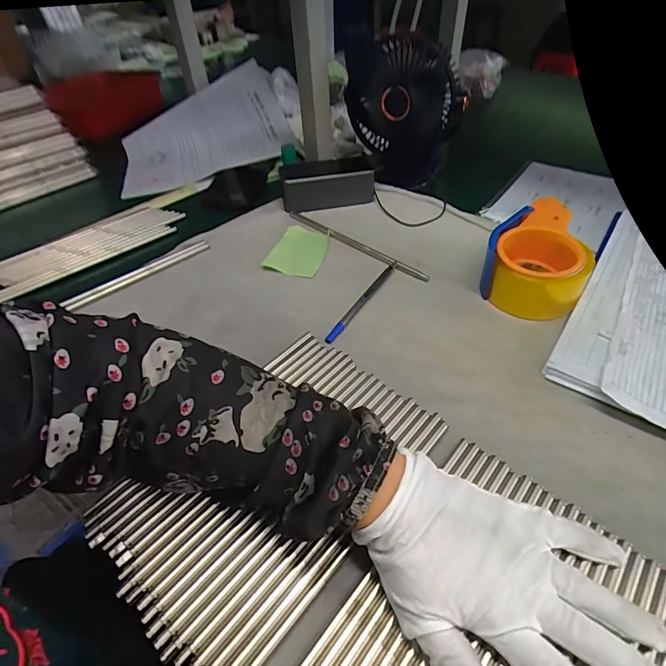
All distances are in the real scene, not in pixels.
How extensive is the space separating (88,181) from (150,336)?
685mm

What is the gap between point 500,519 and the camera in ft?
0.81

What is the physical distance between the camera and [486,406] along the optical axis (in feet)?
1.12

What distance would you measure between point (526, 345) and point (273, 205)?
404mm

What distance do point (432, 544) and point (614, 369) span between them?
0.23m

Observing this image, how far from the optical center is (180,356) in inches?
8.78

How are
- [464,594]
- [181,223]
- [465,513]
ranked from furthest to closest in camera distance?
[181,223], [465,513], [464,594]

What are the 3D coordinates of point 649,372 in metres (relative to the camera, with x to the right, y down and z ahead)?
(0.264, 0.033, 0.341)

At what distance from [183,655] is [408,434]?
19.4cm

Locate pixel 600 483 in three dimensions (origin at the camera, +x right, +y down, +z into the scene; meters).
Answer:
(0.188, 0.106, 0.288)

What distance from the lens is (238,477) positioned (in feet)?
0.74

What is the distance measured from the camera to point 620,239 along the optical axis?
49.3cm

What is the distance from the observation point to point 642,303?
15.92 inches

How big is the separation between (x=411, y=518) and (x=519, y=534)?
6.8 centimetres

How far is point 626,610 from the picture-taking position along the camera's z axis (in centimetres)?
22.0

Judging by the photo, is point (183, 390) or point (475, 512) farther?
point (475, 512)

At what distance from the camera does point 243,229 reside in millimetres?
557

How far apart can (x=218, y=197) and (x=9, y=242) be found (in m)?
0.38

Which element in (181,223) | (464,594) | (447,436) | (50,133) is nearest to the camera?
(464,594)

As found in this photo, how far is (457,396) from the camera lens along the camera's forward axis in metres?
0.35

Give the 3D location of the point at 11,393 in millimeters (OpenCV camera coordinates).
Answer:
(-138, 26, 176)

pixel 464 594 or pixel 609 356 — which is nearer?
pixel 464 594

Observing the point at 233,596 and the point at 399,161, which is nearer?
the point at 233,596
